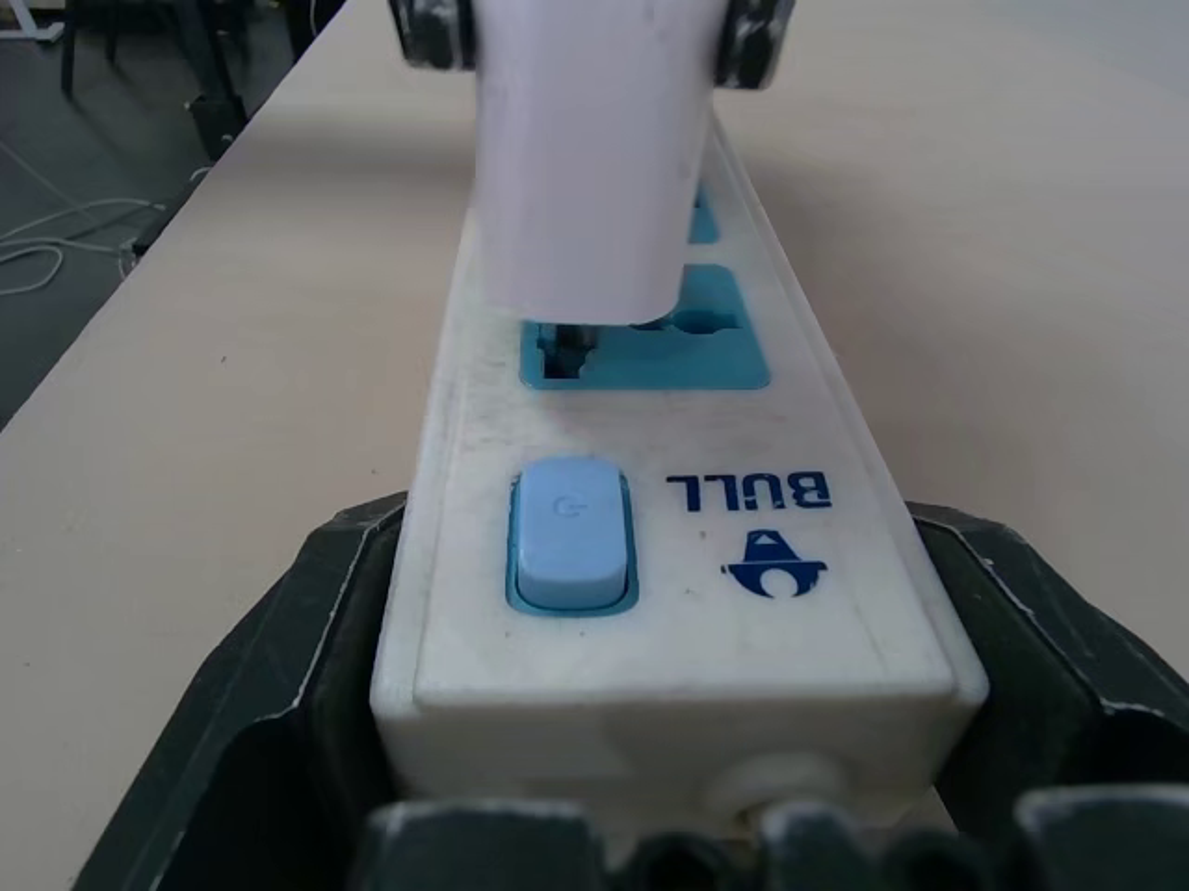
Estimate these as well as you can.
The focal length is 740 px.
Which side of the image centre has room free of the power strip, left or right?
left
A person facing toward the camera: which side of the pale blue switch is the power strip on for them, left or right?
left
